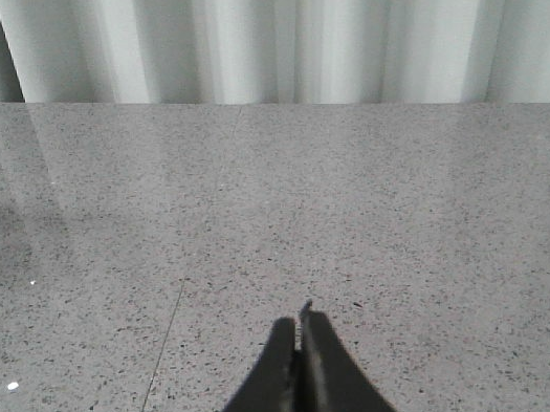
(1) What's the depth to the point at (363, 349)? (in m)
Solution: 0.318
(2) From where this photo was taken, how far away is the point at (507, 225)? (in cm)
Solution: 42.1
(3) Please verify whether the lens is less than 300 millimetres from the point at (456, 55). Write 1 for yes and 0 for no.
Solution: 0
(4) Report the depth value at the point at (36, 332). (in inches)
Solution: 13.4
